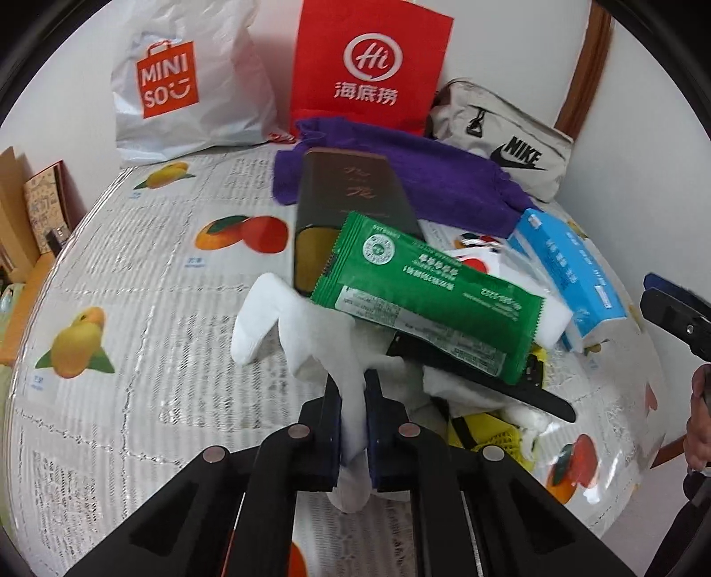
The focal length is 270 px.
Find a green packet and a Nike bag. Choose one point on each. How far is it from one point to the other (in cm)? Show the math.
Green packet: pixel (381, 275), depth: about 13.4 cm
Nike bag: pixel (472, 119), depth: about 37.3 cm
Gap in the image plane: about 39.0 cm
Depth gap = 37.3 - 13.4 = 23.9 cm
Straight-line distance = sqrt(gap in the image plane^2 + depth gap^2) = sqrt(39.0^2 + 23.9^2) = 45.7 cm
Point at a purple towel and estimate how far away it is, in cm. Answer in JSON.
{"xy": [465, 203], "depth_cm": 26.2}
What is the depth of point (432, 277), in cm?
13.3
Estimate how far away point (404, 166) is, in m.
0.35
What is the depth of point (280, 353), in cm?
16.0
